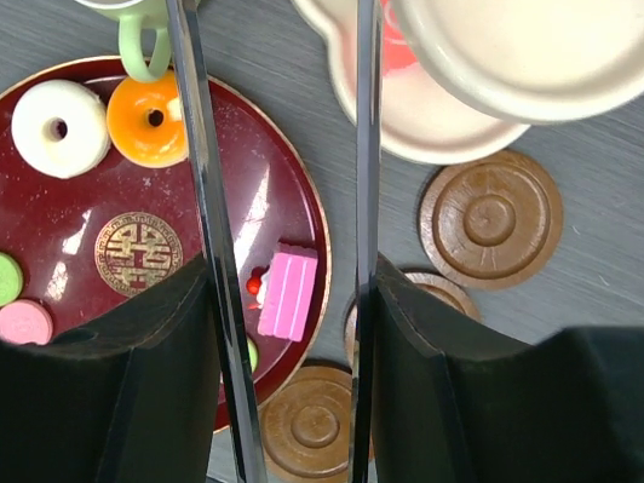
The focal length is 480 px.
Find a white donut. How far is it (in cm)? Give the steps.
Position in the image: (49, 103)
Edge pixels: (52, 81), (67, 178)
Span in the image = √((67 - 52)² + (178 - 81)²) = 98 px
Physical span ≈ 6.8 cm
Depth = focal length × physical span / span in the image = 480 × 6.8 / 98 = 33.3 cm
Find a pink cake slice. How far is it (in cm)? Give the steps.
Position in the image: (293, 266)
Edge pixels: (279, 337), (298, 248)
Span in the image = √((298 - 279)² + (337 - 248)²) = 91 px
Physical span ≈ 6.8 cm
Depth = focal length × physical span / span in the image = 480 × 6.8 / 91 = 35.9 cm
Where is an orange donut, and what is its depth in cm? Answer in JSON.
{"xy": [145, 124], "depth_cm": 33.1}
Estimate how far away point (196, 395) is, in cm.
10.5
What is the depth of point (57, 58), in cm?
35.6
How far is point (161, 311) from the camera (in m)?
0.089
